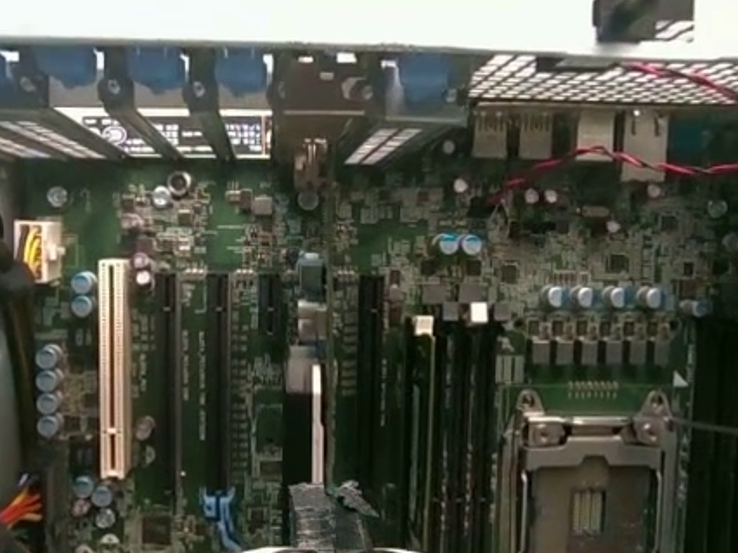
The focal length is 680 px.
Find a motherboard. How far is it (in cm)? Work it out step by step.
Location: (447, 335)
Edges: (36, 341), (697, 372)
Apparent span = sqrt((697 - 36)^2 + (372 - 341)^2) = 662 px
Physical span ≈ 27.6 cm
Distance from the camera = focal length * physical span / apparent span = 680 * 27.6 / 662 = 28.4 cm
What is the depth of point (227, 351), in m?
0.276
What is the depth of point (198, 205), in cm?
27.3
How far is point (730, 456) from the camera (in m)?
0.288
